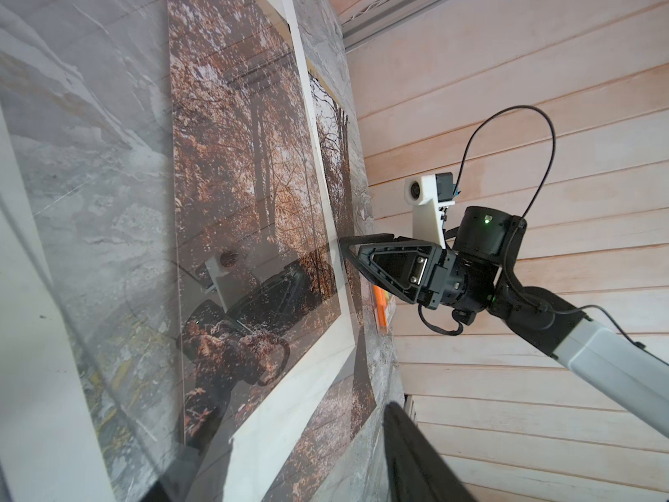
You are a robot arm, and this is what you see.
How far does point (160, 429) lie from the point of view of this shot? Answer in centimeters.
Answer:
12.5
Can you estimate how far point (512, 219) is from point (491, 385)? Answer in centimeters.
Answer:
40.6
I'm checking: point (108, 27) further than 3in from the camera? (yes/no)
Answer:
yes
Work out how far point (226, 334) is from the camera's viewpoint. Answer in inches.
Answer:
6.5
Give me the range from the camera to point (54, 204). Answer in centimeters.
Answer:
9.8
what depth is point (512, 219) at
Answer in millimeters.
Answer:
368
